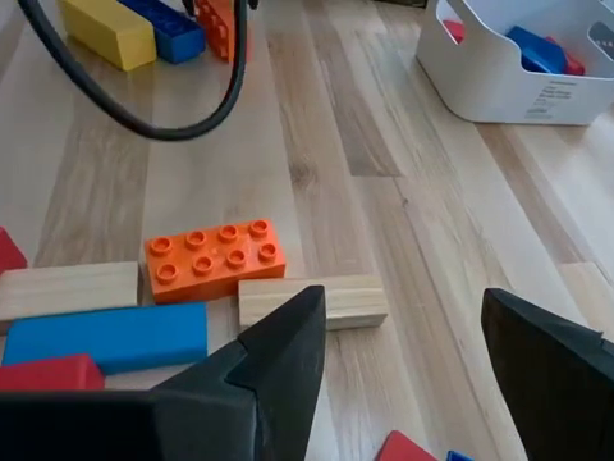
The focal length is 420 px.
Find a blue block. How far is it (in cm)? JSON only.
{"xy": [136, 338], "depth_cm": 17.8}
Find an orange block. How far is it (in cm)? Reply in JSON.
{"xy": [201, 260], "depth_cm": 20.1}
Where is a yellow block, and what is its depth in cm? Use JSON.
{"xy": [101, 23], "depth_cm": 28.3}
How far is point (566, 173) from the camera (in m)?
0.367
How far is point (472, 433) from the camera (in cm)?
20.5
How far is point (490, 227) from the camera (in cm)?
30.0
